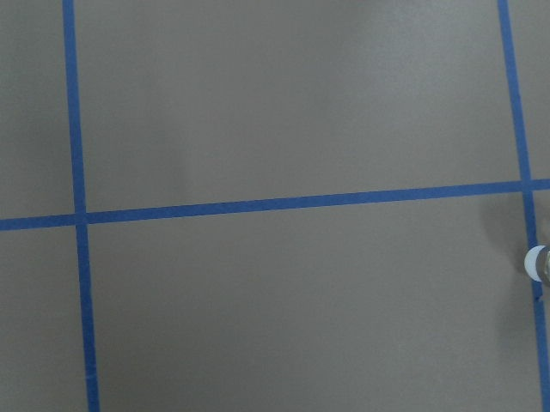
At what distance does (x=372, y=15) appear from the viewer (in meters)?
0.365

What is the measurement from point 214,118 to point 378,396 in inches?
11.34

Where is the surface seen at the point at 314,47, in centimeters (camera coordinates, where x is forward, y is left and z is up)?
(36.2, -3.6, 14.5)

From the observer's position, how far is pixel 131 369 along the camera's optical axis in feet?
1.143

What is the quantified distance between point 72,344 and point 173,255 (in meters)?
0.116

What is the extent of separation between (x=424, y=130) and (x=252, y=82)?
0.162 metres

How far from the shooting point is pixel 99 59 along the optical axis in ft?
1.168

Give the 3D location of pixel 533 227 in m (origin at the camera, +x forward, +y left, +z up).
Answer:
(0.363, -0.236, -0.019)

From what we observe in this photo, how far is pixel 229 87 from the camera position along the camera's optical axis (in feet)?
1.177

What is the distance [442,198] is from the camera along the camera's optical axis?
36.1 centimetres

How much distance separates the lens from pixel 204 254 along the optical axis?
13.92 inches

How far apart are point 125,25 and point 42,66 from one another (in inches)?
3.25

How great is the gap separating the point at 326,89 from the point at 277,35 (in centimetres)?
6.6

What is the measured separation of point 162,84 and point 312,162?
151 mm

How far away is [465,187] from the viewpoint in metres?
0.362

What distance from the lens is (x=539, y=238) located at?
363mm

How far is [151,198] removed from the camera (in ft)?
1.160

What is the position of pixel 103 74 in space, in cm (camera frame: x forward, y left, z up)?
(35.6, 15.3, 11.9)
